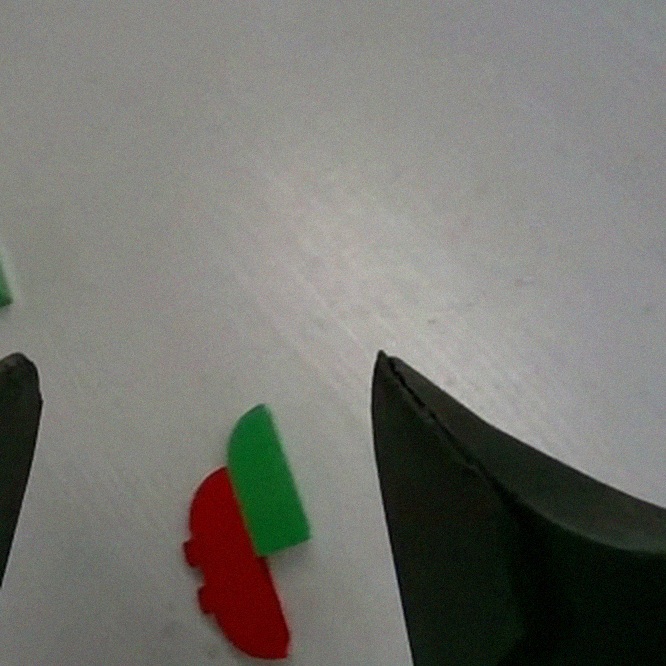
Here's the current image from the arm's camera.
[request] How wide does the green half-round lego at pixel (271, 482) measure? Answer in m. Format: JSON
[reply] {"result_m": 0.020}
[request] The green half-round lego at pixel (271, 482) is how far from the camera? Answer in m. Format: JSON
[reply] {"result_m": 0.261}
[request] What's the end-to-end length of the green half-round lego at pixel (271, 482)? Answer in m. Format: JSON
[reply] {"result_m": 0.046}
